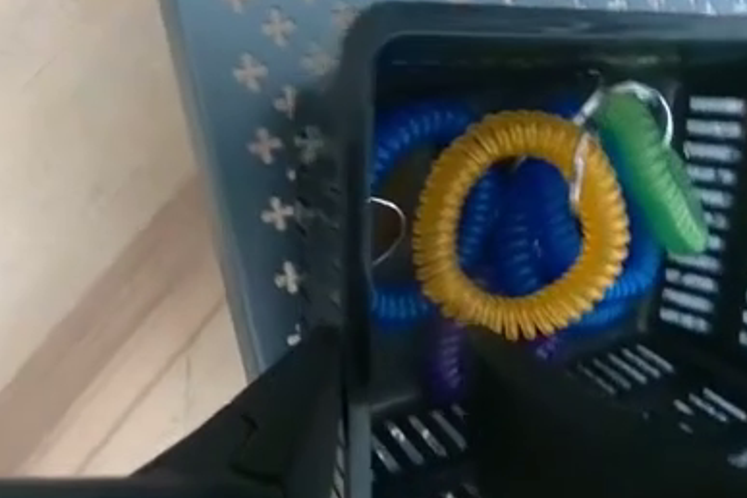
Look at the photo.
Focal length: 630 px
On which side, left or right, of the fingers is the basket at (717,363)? Right
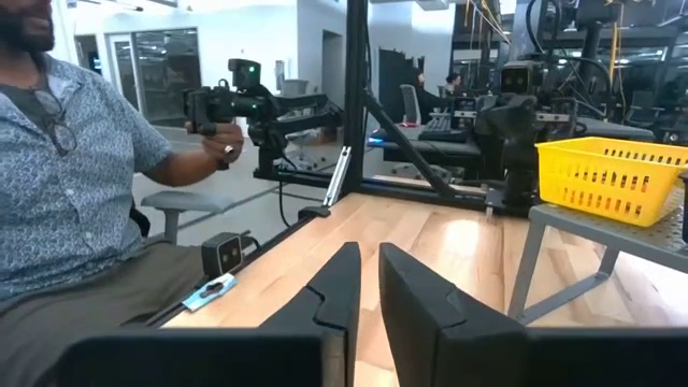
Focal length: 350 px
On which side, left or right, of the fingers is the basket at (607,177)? Right
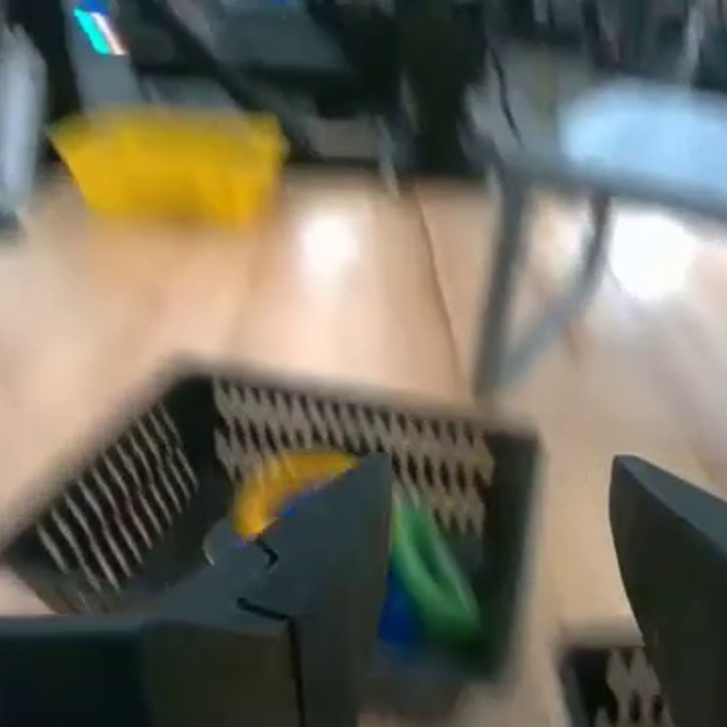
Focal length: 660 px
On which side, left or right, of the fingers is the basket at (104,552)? Left
